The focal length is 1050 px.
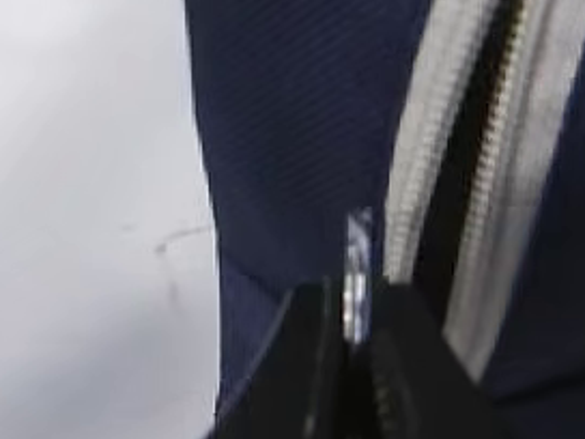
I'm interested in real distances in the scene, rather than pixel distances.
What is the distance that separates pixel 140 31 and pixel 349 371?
0.354m

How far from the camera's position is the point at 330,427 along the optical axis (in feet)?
0.297

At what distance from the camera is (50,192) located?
1.263 ft

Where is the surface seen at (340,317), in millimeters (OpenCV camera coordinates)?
(5, 10, 108)

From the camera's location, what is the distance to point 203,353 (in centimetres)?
31.9

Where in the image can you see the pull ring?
[355, 248]

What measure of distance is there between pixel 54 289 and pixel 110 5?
6.10 inches

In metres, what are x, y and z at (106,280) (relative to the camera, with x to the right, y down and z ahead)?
(-0.060, 0.019, 0.349)

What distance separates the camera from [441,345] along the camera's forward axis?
0.102 meters

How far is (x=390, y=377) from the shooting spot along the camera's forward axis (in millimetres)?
96

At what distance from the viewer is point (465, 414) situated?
0.090m

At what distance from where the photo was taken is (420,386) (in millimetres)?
94

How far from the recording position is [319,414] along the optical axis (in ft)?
0.297
